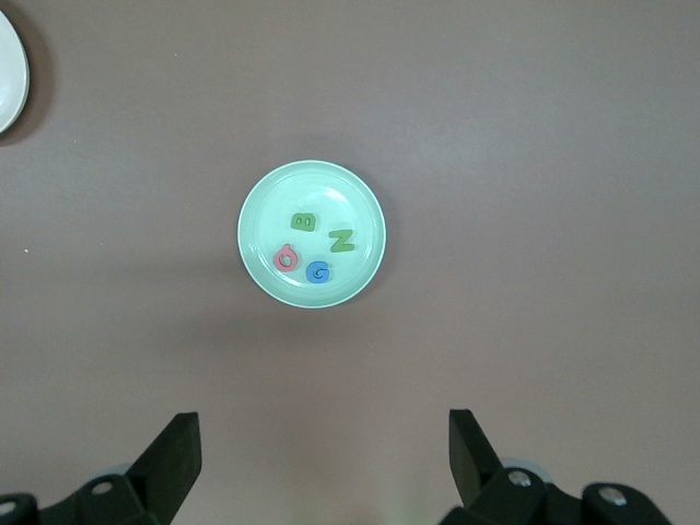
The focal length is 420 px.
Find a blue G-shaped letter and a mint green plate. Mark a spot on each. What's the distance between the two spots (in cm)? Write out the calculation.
Blue G-shaped letter: pixel (317, 270), depth ≈ 59.1 cm
Mint green plate: pixel (312, 230), depth ≈ 58.7 cm
Gap in the image plane ≈ 5.7 cm
Depth gap = 59.1 - 58.7 = 0.4 cm
Total distance = sqrt(gap in the image plane^2 + depth gap^2) = sqrt(5.7^2 + 0.4^2) = 5.7 cm
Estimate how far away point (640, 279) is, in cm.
58.7
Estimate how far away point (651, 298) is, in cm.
59.0
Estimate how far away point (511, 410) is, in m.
0.623
